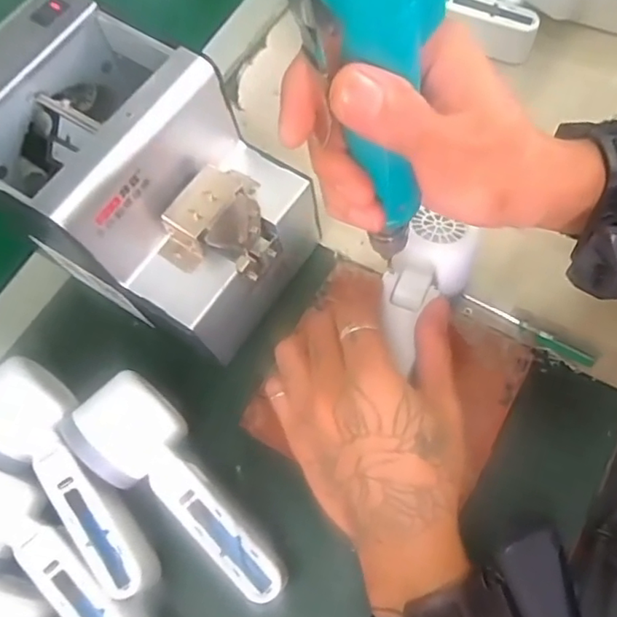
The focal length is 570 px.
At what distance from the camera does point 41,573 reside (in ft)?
1.070

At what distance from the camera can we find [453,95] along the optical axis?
0.234 meters

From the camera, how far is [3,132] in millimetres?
347

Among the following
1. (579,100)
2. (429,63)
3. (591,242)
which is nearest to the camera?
(429,63)

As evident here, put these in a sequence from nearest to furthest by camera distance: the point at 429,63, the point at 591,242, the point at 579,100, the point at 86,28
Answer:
the point at 429,63 < the point at 591,242 < the point at 86,28 < the point at 579,100

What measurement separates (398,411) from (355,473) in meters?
0.038

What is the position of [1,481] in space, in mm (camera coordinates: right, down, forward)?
(-179, 104, 353)

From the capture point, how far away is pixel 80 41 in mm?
358

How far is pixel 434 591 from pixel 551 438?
0.155 metres

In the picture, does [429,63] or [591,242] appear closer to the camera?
[429,63]

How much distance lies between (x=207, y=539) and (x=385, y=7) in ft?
0.923

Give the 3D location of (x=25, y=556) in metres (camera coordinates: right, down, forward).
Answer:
(-0.156, 0.140, 0.329)

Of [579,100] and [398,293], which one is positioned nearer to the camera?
[398,293]

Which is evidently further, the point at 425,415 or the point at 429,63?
the point at 425,415

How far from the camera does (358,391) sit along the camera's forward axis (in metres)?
0.279

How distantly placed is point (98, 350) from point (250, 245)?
0.153 meters

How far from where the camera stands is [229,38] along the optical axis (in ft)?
1.823

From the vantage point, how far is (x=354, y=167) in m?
0.249

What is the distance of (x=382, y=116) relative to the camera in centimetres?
20.5

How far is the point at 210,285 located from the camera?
0.351m

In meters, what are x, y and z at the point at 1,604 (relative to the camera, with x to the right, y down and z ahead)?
(-0.167, 0.164, 0.324)

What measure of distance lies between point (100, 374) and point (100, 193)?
0.166 m

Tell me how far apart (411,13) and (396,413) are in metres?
0.173
